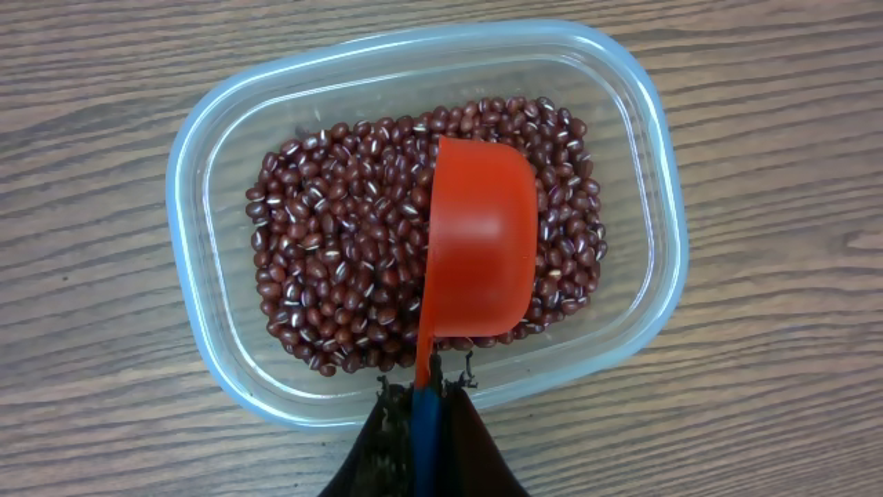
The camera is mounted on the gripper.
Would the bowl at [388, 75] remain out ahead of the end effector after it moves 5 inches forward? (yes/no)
No
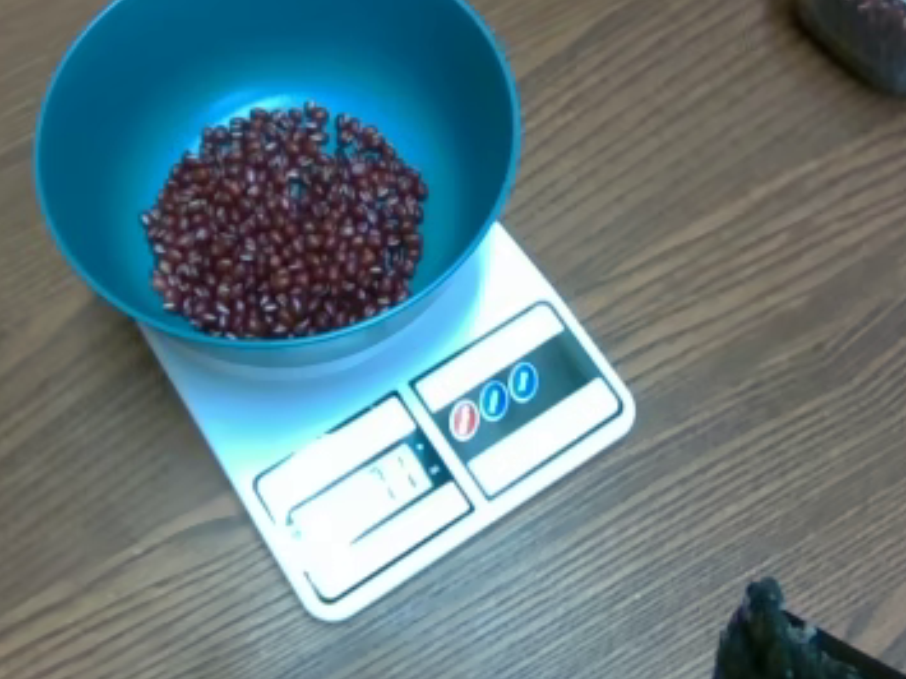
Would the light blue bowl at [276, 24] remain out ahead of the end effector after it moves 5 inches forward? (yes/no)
Yes
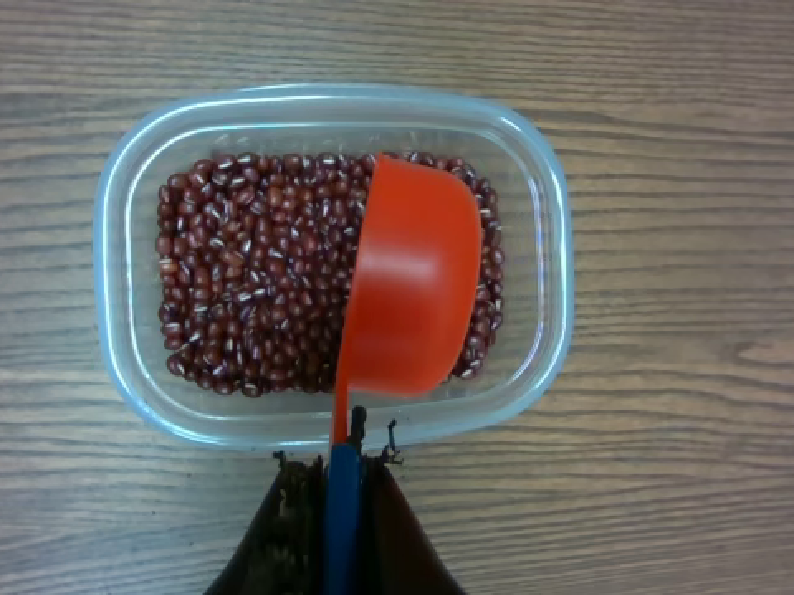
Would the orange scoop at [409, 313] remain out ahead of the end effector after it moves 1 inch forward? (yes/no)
Yes
